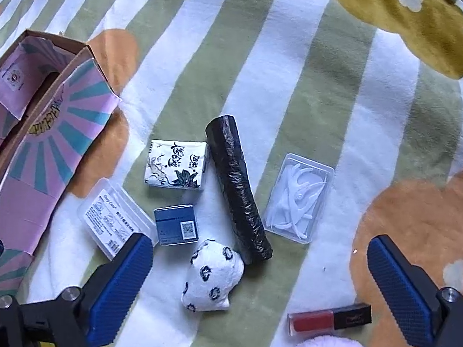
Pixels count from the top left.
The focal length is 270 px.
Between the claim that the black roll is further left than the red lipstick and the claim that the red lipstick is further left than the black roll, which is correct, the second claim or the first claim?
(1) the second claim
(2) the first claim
2
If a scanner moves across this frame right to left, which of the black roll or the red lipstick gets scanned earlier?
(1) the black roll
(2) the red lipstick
2
